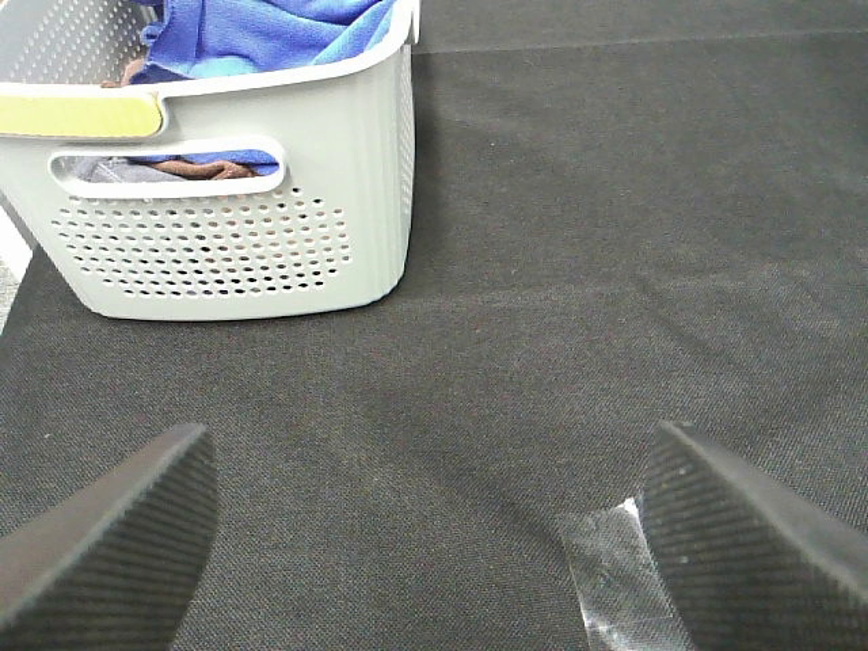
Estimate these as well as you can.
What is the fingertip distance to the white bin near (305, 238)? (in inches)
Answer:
The separation between the fingertips and the white bin measures 11.9 inches.
